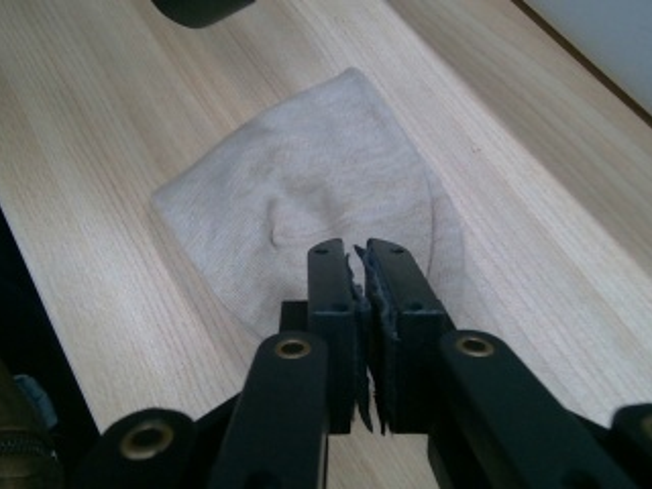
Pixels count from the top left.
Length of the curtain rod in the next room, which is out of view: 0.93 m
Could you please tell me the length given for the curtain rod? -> It is 0.93 m.
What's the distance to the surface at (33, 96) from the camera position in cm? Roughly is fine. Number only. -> 18
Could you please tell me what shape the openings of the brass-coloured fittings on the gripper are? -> They are round.
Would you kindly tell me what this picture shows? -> It shows a black gripper over a light wooden surface with a grey piece of fabric lying on it.
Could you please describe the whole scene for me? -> A grey piece of fabric lies on a light wood-grain surface, with a black two-fingered gripper in front of it. The gripper's fingers are close together and have dark, torn-looking padding on their inner sides. A dark object is partly visible at the top edge, and a pale surface shows in the upper right corner.
